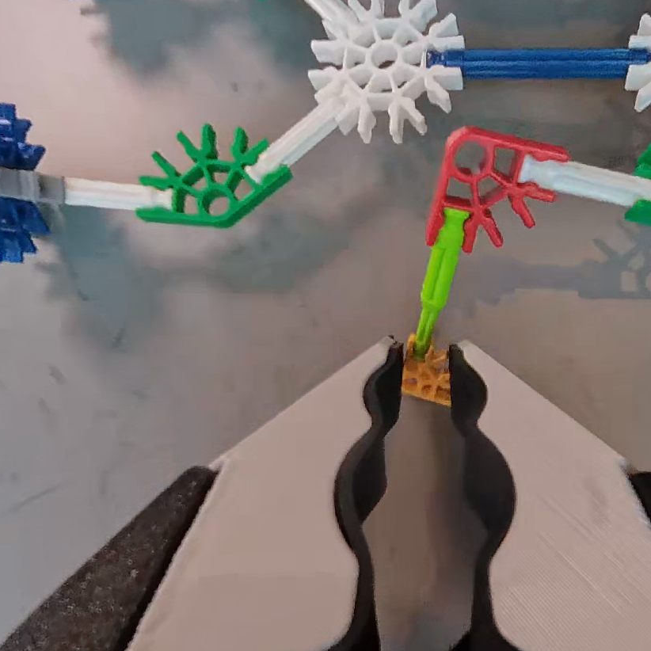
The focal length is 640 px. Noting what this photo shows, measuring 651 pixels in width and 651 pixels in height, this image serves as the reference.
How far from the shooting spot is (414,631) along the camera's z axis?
14.0 cm

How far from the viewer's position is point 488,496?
10.1 centimetres

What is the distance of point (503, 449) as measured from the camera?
9.6cm

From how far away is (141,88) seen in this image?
20.1 centimetres

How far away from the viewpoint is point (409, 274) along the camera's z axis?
0.549 feet

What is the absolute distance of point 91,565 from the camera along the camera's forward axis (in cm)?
8.3

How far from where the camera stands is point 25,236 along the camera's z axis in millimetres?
182

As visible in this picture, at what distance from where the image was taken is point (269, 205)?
182 mm

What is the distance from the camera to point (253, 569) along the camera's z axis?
7.9 centimetres
